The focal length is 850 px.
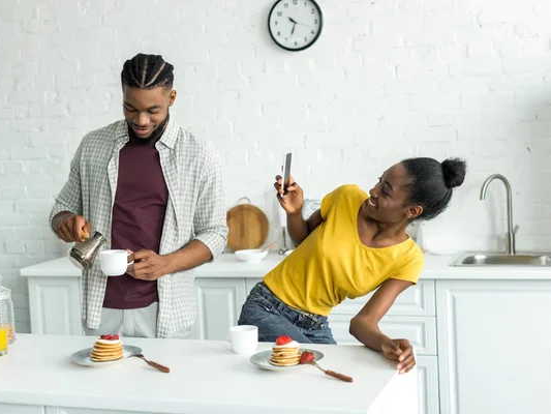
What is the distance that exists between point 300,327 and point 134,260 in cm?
57

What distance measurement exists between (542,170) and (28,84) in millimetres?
2878

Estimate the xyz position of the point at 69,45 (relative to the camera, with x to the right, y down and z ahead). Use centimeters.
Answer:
(-117, -92, 481)

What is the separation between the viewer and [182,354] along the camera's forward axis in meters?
2.50

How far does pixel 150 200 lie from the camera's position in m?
2.82

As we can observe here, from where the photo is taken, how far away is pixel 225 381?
2.21 m

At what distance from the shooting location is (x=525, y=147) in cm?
420

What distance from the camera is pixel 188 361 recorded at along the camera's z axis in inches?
95.3

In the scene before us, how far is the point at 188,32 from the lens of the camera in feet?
15.2

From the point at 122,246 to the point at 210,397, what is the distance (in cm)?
87

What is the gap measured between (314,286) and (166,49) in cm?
235

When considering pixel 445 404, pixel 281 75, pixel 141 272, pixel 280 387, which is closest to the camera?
pixel 280 387

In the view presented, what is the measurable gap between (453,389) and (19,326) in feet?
8.52

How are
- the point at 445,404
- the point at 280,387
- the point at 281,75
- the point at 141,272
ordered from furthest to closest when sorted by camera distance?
the point at 281,75 → the point at 445,404 → the point at 141,272 → the point at 280,387

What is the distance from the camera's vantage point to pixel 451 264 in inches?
155

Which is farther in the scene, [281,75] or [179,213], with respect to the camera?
[281,75]

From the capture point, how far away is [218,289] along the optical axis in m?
4.11

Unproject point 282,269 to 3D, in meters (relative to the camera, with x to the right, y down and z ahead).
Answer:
(0.02, 0.21, 2.78)

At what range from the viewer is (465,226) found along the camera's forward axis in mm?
4319

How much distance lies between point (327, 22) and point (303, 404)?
9.20 ft

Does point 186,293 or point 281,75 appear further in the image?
point 281,75

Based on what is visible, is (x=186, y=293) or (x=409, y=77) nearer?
(x=186, y=293)

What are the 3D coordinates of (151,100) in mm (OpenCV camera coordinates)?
(-394, -337, 2699)
